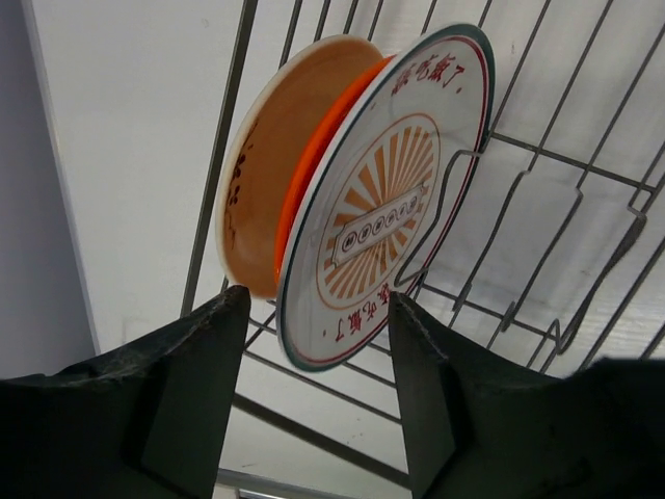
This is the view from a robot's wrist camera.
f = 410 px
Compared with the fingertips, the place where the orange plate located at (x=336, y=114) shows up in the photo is higher.
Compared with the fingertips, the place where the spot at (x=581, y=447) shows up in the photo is lower.
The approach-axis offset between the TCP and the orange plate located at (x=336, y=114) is 2.2 inches.
